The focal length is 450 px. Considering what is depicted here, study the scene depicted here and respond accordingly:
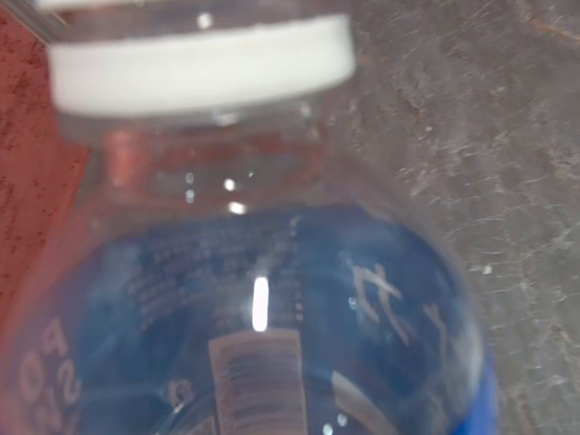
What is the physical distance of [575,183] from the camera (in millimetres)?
319

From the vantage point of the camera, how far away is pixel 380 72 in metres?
0.455

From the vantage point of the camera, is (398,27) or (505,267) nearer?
(505,267)

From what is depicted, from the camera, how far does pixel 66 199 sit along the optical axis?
68.5 centimetres

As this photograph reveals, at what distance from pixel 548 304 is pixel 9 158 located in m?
0.646

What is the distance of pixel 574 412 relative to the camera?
0.270 meters

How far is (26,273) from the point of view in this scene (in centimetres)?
60.9

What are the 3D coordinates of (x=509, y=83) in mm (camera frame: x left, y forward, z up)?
(-181, 376, 105)

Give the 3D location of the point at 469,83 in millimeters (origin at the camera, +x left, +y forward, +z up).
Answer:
(-156, 395, 111)

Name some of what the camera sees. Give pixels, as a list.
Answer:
- blue-labelled bottle (240, 370)
- white neck ring (202, 72)

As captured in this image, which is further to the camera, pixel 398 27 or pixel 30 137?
pixel 30 137

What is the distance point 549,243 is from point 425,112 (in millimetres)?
149

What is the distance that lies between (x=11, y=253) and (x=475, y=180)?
56.7 centimetres

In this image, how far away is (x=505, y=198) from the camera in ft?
1.112

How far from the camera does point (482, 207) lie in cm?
34.5

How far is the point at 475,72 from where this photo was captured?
1.305 ft
